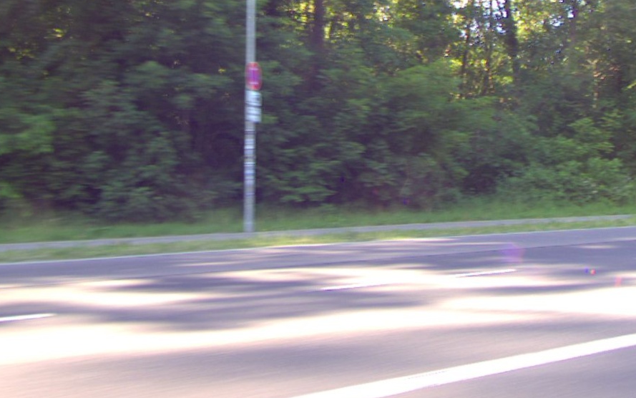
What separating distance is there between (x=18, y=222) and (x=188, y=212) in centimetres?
370

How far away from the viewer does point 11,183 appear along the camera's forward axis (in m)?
14.4

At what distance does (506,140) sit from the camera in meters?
24.1

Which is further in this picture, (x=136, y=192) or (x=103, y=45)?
(x=103, y=45)

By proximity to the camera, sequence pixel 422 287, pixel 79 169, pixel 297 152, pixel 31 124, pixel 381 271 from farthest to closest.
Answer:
pixel 297 152 → pixel 79 169 → pixel 31 124 → pixel 381 271 → pixel 422 287

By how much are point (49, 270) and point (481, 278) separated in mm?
5129

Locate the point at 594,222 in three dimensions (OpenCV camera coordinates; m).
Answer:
(5.72, 0.46, 15.18)

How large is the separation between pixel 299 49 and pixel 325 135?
234cm

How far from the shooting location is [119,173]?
49.9 feet

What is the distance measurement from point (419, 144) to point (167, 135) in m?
7.79

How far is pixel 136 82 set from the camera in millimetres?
15287

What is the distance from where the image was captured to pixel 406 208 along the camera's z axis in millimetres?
19137

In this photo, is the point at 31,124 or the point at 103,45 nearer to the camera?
the point at 31,124

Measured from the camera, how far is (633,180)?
25.6 meters

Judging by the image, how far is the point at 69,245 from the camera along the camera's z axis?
10.7 meters

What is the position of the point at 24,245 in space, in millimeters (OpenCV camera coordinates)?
(-4505, 686, 10585)

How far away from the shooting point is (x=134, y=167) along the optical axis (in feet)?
50.8

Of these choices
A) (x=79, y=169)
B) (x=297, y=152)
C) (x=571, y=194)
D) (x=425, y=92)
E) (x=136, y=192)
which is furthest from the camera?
(x=571, y=194)

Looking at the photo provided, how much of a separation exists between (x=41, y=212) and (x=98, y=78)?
3063mm

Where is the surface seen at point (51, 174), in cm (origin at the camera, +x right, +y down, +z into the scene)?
(-572, -50, 1473)

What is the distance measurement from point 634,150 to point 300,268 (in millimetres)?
21884

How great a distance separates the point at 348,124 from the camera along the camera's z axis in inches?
732

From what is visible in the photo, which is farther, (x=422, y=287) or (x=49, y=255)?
(x=49, y=255)
